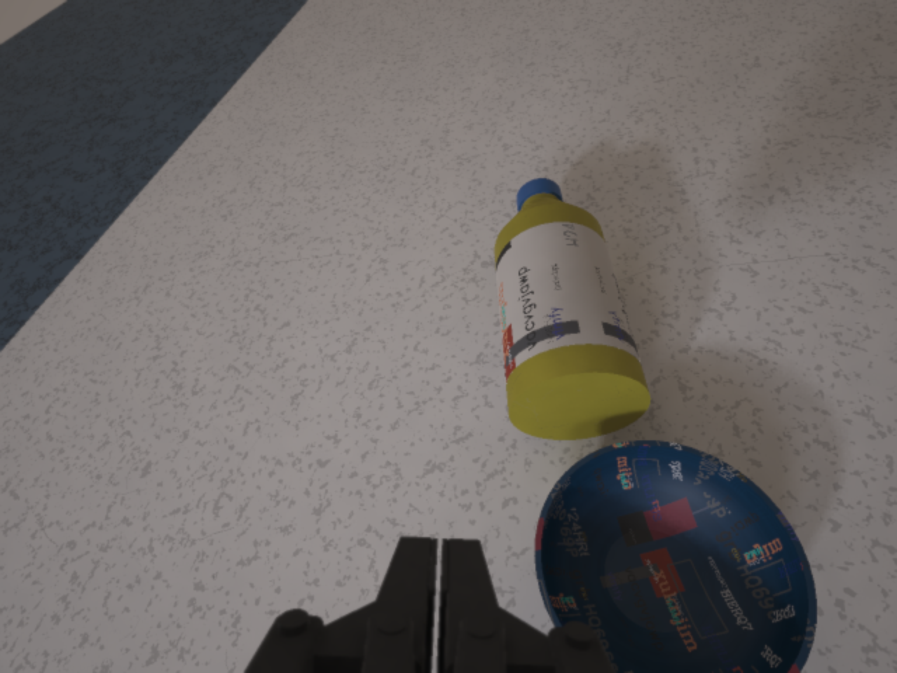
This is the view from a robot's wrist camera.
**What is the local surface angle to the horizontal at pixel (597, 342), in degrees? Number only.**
20

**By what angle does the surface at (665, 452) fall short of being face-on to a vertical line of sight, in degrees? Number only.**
81

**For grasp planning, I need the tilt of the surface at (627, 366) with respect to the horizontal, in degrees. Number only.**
44

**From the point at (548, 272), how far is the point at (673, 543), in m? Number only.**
0.136

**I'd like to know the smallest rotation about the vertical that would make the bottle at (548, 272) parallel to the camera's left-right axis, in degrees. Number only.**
90

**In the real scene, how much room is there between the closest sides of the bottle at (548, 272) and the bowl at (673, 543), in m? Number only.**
0.019

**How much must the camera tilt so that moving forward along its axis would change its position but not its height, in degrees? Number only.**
51

